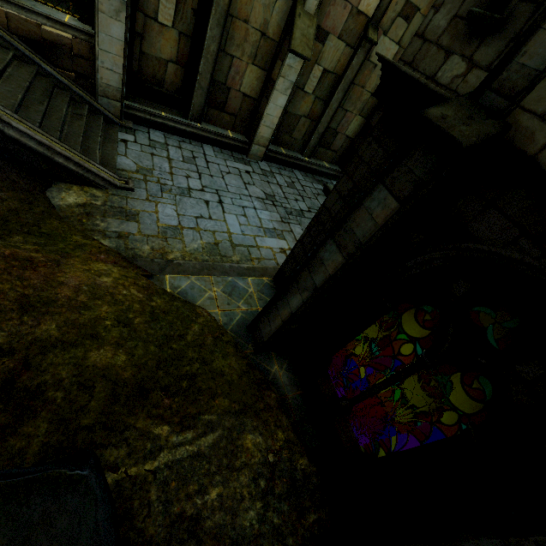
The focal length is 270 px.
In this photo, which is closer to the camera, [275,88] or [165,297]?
[165,297]

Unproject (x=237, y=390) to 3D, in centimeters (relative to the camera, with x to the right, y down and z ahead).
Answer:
(-64, 214, 500)

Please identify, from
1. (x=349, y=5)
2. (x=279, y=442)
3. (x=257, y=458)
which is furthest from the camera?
(x=349, y=5)

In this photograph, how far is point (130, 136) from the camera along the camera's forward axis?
9.98 meters

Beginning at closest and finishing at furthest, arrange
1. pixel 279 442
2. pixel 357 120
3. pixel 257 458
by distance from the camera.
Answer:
pixel 257 458 → pixel 279 442 → pixel 357 120

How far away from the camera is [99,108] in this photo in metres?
9.49

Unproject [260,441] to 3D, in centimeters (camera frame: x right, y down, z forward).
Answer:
(-21, 276, 450)

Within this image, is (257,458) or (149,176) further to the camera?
(149,176)

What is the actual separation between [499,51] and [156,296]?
21.1ft

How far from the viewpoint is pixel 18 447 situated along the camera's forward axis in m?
3.18

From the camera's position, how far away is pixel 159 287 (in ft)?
19.9

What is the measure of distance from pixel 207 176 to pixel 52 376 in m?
8.52

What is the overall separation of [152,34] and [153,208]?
21.5ft

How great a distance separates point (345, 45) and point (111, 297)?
13405mm

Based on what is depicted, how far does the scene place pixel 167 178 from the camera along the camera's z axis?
9.30 metres

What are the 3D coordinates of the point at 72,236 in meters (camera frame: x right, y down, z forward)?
(-4.46, -0.82, 6.09)

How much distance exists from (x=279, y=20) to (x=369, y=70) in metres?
4.81

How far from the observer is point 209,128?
12.1 metres

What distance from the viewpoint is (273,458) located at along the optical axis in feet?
14.5

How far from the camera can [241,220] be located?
31.2 feet

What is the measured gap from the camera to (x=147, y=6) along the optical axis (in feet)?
29.3

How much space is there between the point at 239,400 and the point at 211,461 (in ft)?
3.33
